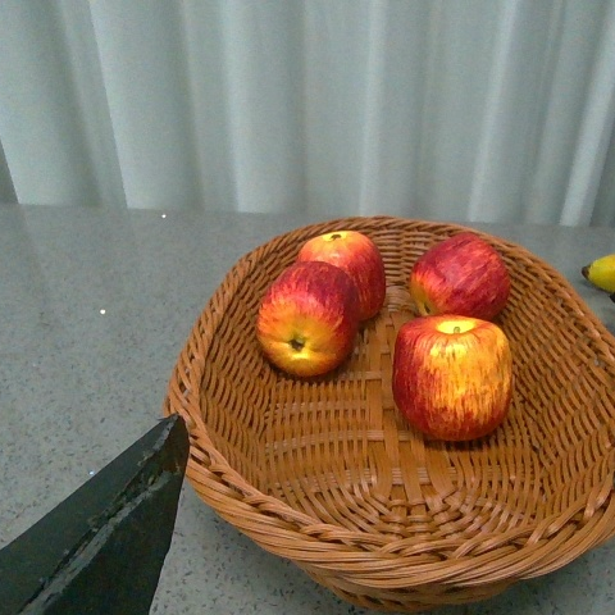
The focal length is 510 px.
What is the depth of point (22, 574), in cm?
6.1
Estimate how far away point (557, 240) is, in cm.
60.9
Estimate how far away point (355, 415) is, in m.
0.313
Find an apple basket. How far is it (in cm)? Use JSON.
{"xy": [406, 522], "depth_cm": 24.6}
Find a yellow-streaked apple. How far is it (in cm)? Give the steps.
Position in the image: (350, 250)
Edges: (321, 235), (384, 297)
Apparent size = √((384 − 321)² + (297 − 235)²) = 88 px
Actual size ≈ 6.7 cm
Distance from the camera = focal length × actual size ÷ apparent size = 510 × 6.7 ÷ 88 = 38.8 cm
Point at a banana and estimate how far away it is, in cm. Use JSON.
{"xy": [609, 272], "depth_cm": 47.7}
